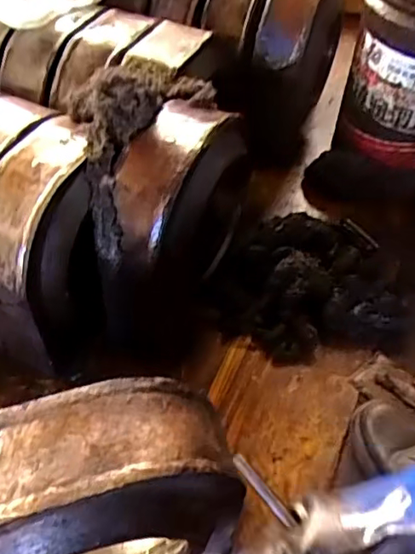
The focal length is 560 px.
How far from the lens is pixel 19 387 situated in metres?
0.80

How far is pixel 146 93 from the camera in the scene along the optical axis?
2.246 feet

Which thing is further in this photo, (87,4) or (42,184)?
(87,4)

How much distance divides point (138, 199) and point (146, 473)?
0.35m

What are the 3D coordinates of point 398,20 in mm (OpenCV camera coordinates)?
(301, -408, 925)

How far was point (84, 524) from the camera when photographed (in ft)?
1.37

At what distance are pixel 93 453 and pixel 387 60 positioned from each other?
2.736ft

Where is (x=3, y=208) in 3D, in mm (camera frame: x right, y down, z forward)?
(-241, -81, 644)

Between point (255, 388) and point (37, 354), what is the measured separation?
31.8 cm

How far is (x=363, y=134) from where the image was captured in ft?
3.55

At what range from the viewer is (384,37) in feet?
3.15

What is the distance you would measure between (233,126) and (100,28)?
347 mm

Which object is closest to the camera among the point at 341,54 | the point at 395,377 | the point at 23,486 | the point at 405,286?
the point at 23,486

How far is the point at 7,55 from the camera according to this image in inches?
33.43

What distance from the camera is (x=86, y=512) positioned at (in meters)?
0.41

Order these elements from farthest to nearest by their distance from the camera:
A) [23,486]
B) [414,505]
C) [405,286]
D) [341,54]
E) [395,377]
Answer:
[341,54] > [405,286] > [395,377] > [23,486] > [414,505]

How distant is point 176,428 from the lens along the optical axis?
46.7 cm

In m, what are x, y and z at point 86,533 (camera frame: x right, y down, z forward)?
(-0.093, 0.196, 0.419)

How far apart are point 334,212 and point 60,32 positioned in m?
0.58

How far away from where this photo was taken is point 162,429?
1.503 ft

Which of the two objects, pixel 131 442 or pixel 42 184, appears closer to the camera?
pixel 131 442

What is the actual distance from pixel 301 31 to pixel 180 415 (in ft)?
2.56

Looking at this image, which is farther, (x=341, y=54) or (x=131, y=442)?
(x=341, y=54)
